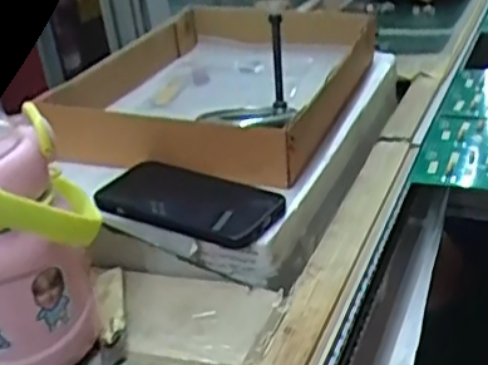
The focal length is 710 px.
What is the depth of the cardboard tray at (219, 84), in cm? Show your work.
Opposite edges: (33, 101), (332, 124)
Physical size across the view ≈ 31.8 cm
Size in the image = sqrt((332 - 33)^2 + (124 - 101)^2) = 300 px
Distance = focal length * physical size / size in the image = 710 * 31.8 / 300 = 75.3 cm
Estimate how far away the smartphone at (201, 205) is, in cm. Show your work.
Opposite edges: (108, 183), (272, 225)
Physical size across the view ≈ 13.7 cm
Size in the image = sqrt((272 - 108)^2 + (225 - 183)^2) = 169 px
Distance = focal length * physical size / size in the image = 710 * 13.7 / 169 = 57.6 cm
